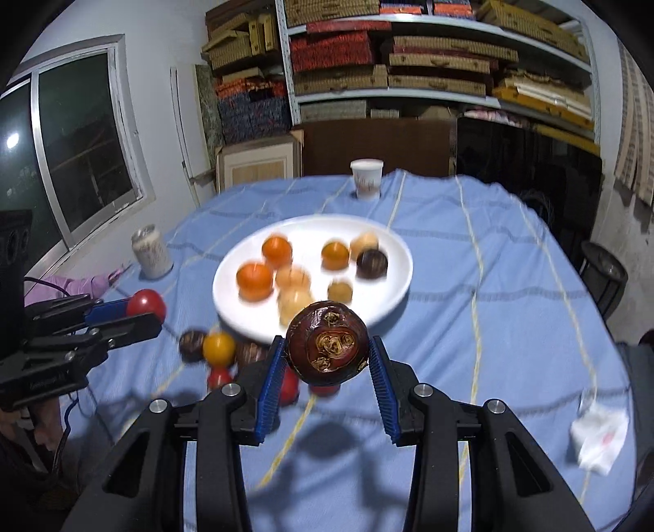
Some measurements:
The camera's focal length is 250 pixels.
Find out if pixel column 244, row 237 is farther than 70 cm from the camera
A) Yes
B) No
B
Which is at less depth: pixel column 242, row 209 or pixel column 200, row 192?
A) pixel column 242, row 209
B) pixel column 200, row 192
A
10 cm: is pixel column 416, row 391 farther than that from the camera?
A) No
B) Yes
A
